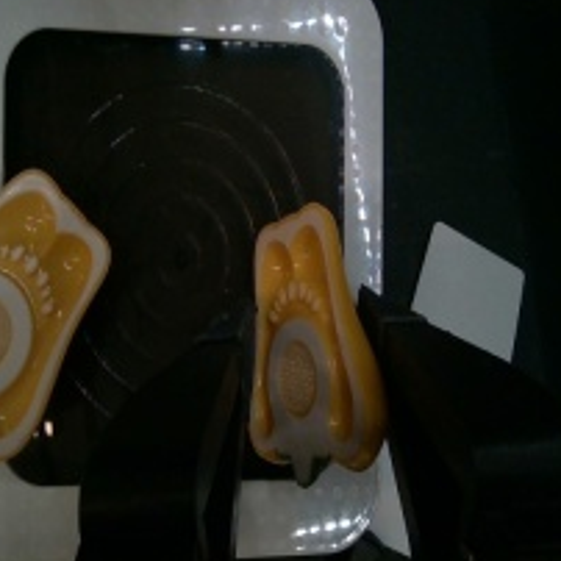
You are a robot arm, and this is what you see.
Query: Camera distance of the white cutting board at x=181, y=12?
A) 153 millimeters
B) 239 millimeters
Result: A)
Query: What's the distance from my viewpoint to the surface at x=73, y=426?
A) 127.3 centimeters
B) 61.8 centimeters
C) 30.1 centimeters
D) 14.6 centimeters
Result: D)
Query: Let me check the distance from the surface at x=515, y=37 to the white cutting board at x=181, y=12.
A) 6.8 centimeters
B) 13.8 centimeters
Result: B)
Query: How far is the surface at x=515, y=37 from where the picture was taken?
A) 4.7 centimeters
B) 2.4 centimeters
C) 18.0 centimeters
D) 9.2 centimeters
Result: C)
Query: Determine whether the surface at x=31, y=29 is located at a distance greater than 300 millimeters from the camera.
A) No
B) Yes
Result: A)
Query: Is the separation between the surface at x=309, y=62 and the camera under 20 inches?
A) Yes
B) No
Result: A)
